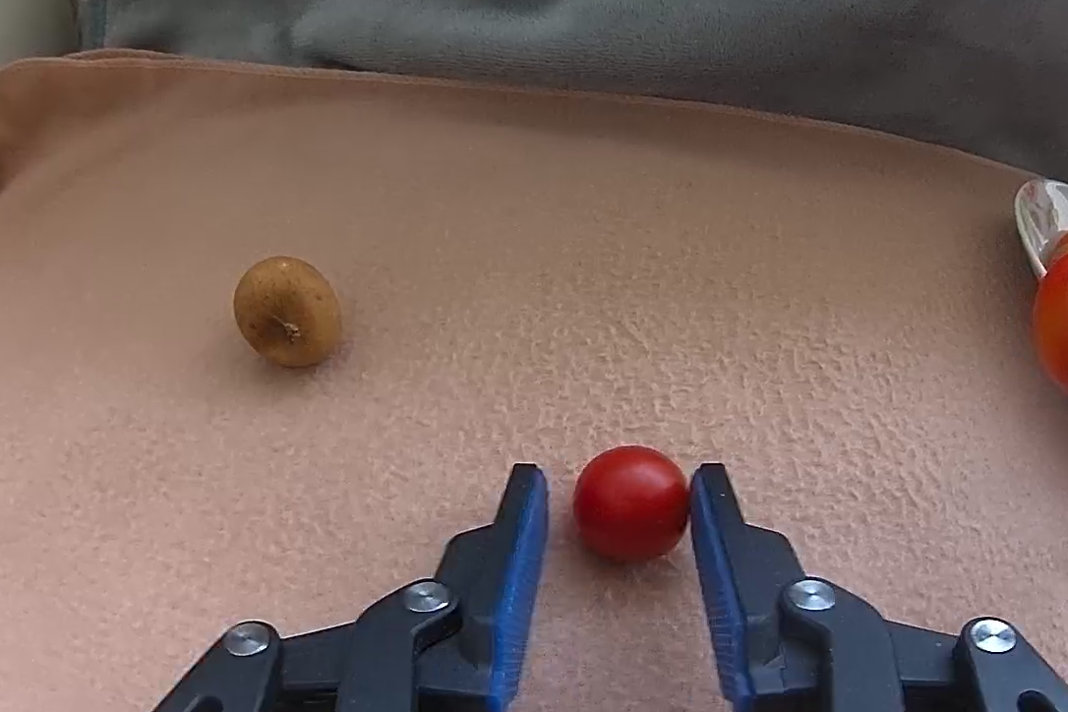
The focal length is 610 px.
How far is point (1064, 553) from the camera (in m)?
0.138
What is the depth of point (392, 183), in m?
0.191
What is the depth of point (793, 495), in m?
0.142
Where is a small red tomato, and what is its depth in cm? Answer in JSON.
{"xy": [632, 500], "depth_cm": 11.4}
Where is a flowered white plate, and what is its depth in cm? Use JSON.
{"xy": [1048, 207], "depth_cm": 23.2}
